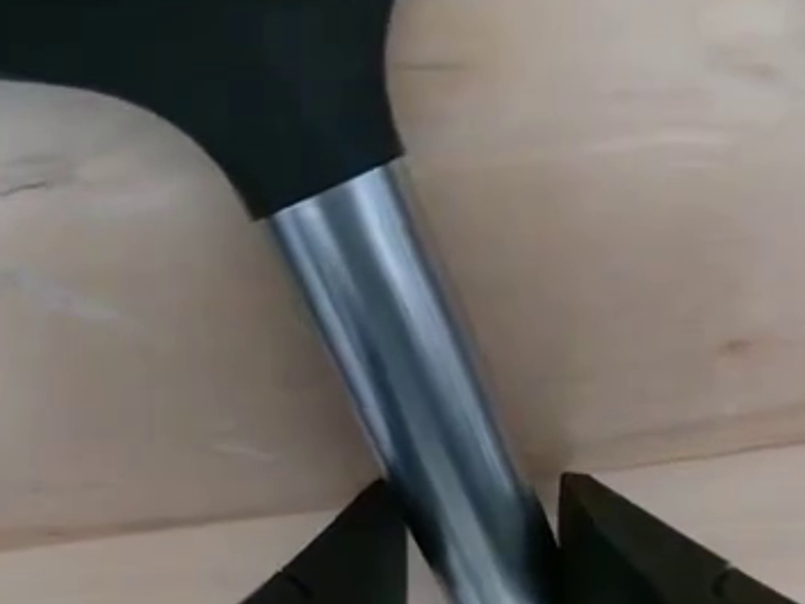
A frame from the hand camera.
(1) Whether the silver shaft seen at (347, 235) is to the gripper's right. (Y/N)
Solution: N
